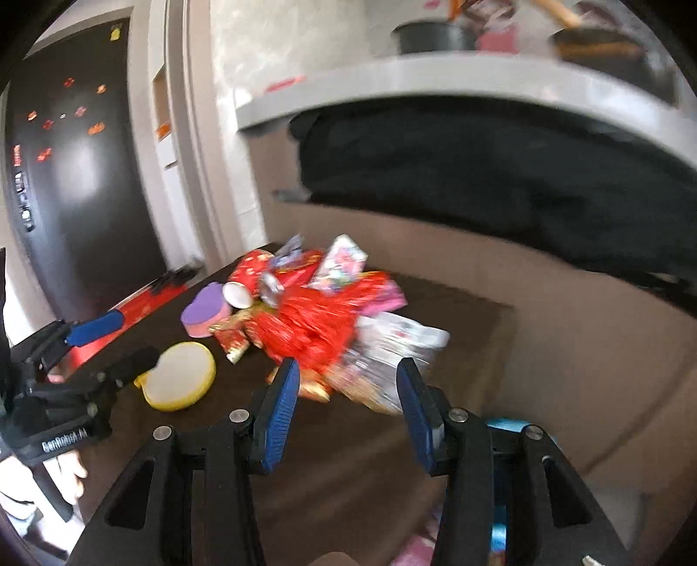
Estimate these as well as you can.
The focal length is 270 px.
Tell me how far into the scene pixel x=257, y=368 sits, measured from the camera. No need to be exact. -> ~0.30 m
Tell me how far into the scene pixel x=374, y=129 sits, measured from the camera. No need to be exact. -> ~0.32 m
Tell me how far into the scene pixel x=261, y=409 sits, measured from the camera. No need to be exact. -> ~0.08 m
